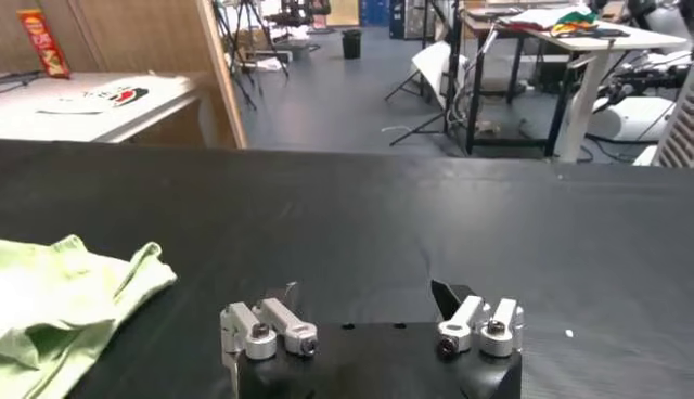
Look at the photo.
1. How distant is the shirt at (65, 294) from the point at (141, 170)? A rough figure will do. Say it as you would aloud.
thirty centimetres
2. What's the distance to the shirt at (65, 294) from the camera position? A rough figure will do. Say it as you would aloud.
thirty-four centimetres
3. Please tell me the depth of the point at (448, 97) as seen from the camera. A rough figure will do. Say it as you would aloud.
two hundred sixteen centimetres
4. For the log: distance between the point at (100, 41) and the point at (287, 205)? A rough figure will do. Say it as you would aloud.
one hundred thirty-eight centimetres
